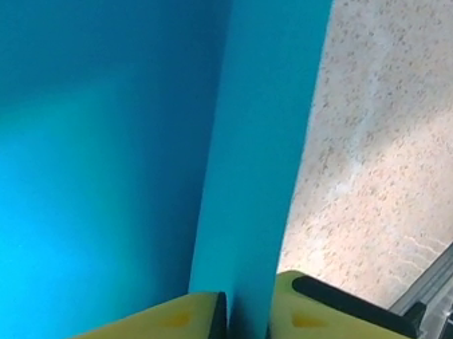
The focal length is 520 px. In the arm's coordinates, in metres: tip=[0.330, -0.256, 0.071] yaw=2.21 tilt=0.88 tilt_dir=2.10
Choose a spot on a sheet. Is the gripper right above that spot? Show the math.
Sheet: at (34, 73)
Spot straight below the gripper: (62, 191)
Gap right in the image ~ 0.000 m
Gap up in the image ~ 0.031 m
Image right, in the arm's axes = (cos(yaw), sin(yaw)) = (cos(2.21), sin(2.21)) = (-0.597, 0.803)
Image up, in the arm's axes = (-sin(yaw), cos(yaw)) = (-0.803, -0.597)
Move = gap right * image right + gap up * image up = 0.000 * (-0.597, 0.803) + 0.031 * (-0.803, -0.597) = (-0.025, -0.019) m
Target = tip + move = (0.330, -0.256) + (-0.025, -0.019) = (0.305, -0.275) m
Distance to move = sqrt((-0.025)**2 + (-0.019)**2) = 0.031 m
Lined up (within 0.02 m)? 0.031 >= 0.02, so no
